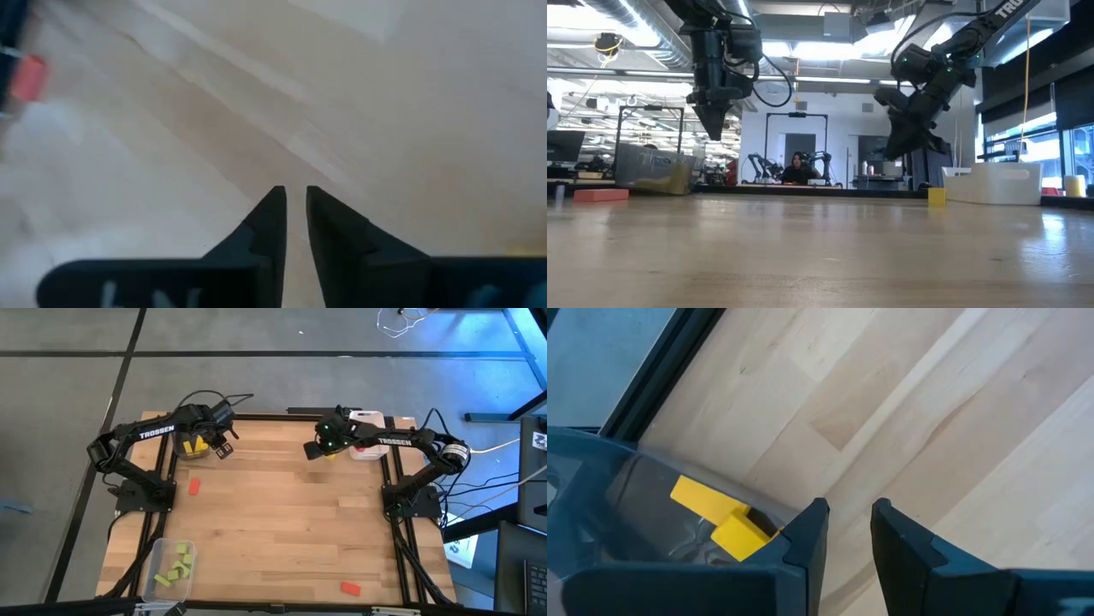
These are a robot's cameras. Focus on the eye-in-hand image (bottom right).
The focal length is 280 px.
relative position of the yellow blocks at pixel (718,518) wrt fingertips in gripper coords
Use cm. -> Using the gripper's own axes, the move from the fingertips to the yellow blocks at pixel (718,518) is 9.3 centimetres to the left, 5.9 centimetres down and 9.5 centimetres forward.
